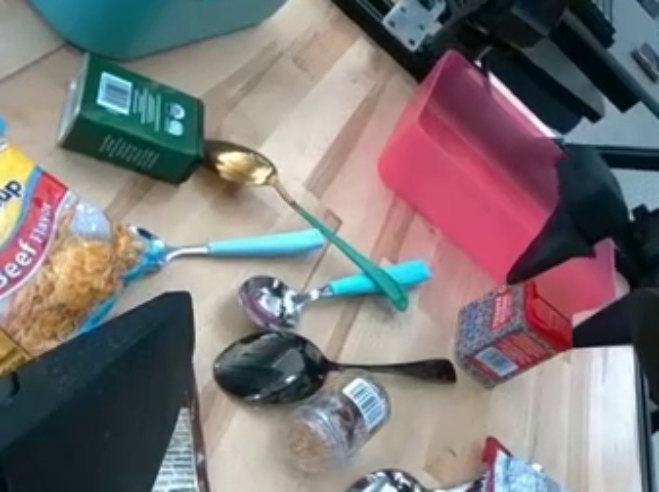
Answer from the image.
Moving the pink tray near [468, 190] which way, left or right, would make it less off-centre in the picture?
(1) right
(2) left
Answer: 2
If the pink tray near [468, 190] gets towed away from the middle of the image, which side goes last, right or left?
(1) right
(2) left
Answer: 2
